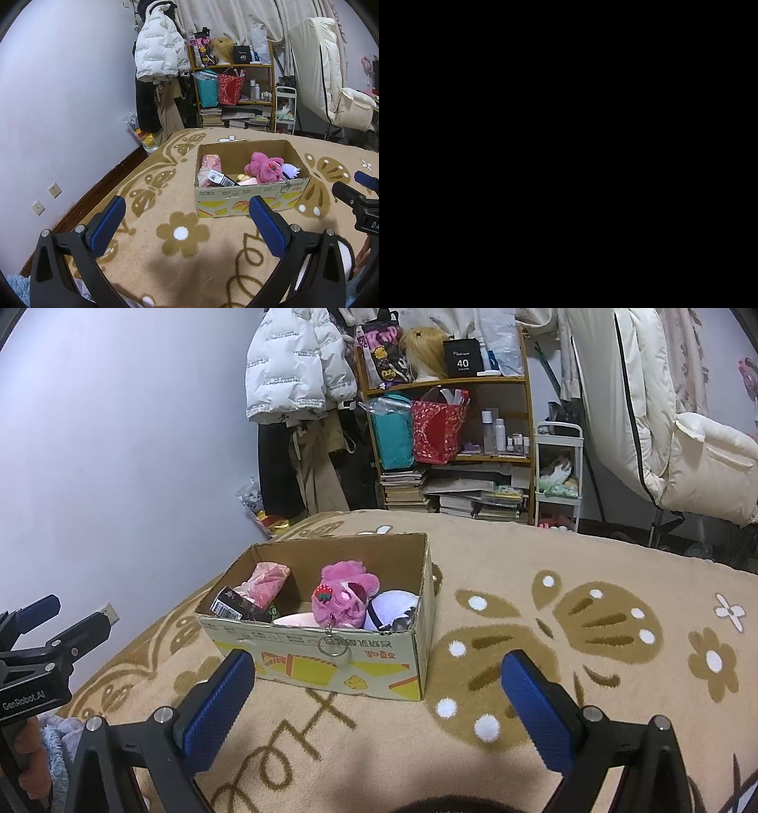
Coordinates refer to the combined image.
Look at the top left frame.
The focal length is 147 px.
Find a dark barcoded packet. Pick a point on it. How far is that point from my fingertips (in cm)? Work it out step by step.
Where the fingertips would meet: pixel (186, 192), depth ≈ 13.1 cm
Dark barcoded packet: pixel (219, 178), depth ≈ 24.5 cm
Ahead = object depth - fingertip depth = 24.5 - 13.1 = 11.4 cm
Right of the fingertips ≈ 5.5 cm
Down from the fingertips ≈ 0.5 cm
Straight-line distance = sqrt(ahead^2 + right^2 + down^2) = sqrt(11.4^2 + 5.5^2 + 0.5^2) = 12.7 cm
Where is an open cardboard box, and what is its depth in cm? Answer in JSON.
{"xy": [229, 204], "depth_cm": 27.4}
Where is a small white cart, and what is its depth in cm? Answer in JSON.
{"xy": [285, 109], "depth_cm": 101.5}
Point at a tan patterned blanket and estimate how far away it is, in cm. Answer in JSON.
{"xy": [166, 256], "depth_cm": 24.0}
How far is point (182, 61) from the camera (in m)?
0.969
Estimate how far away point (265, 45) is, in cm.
78.9
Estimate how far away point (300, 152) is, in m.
0.445
